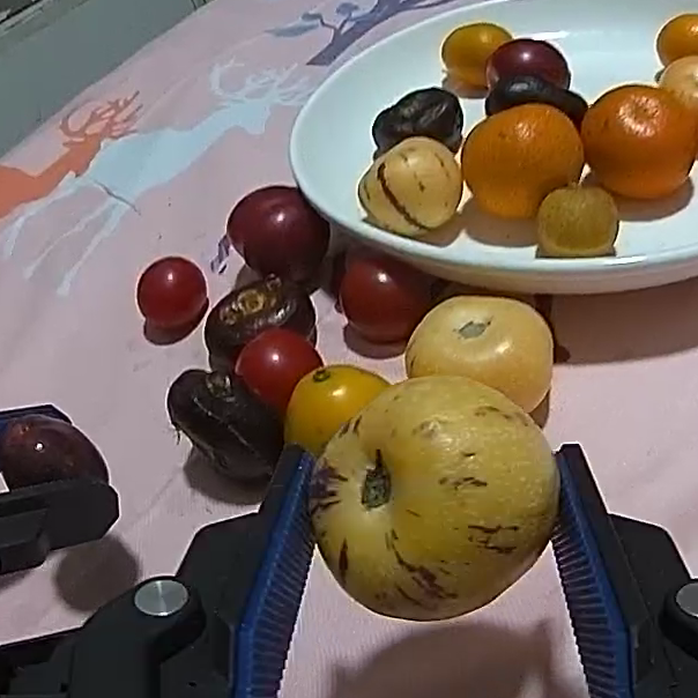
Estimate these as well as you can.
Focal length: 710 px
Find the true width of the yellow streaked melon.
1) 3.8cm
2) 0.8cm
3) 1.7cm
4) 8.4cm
1
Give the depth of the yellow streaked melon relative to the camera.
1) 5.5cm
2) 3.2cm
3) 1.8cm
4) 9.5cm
4
